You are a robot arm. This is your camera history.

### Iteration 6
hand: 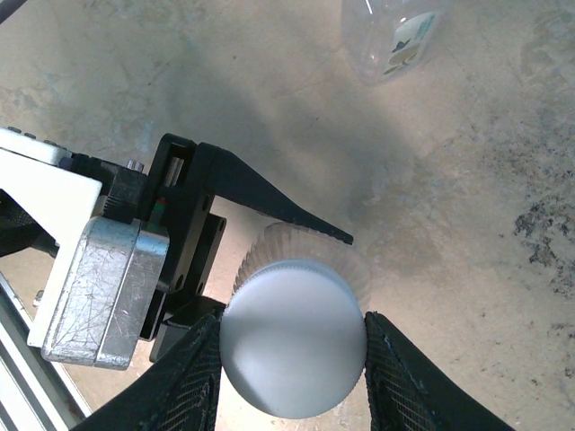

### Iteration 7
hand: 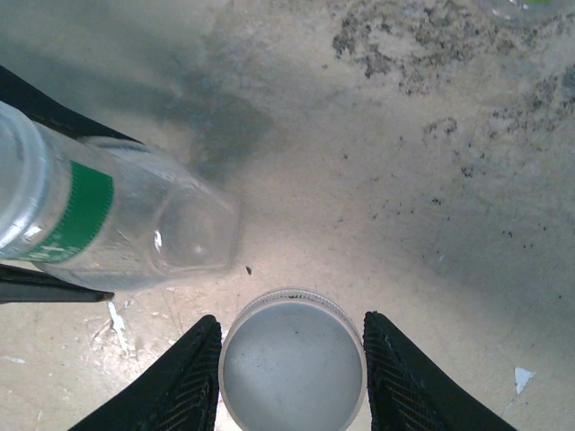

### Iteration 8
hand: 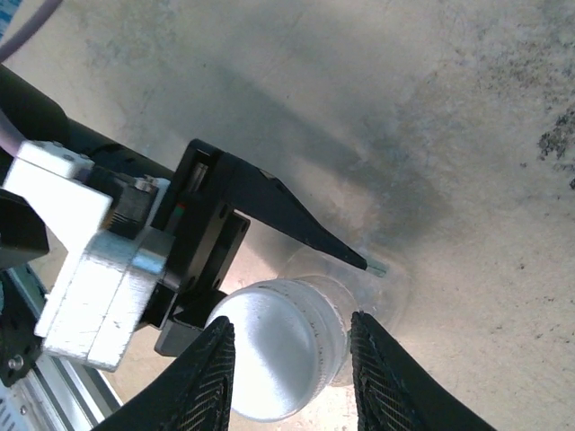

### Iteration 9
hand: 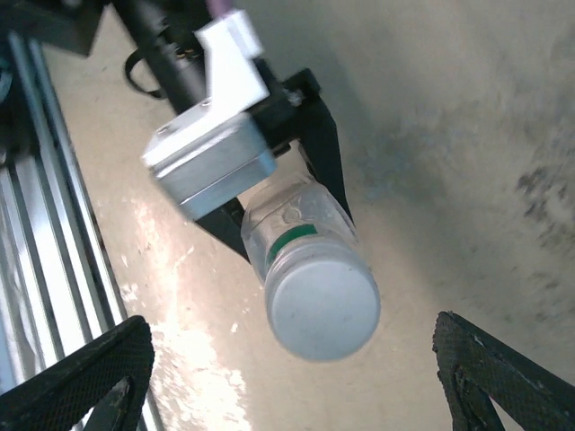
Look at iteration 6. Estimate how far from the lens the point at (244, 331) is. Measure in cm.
About 9.1 cm
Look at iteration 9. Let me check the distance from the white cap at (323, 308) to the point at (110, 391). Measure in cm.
About 6.6 cm
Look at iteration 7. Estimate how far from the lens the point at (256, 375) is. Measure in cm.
About 9.0 cm
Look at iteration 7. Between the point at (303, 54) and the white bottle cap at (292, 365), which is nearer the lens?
The white bottle cap at (292, 365)
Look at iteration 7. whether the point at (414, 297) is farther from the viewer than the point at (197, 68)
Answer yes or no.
No
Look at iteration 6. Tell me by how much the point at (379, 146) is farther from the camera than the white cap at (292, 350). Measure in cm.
About 20.9 cm
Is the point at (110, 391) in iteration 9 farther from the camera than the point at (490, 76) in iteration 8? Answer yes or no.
No
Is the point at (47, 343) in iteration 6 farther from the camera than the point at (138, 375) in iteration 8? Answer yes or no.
No
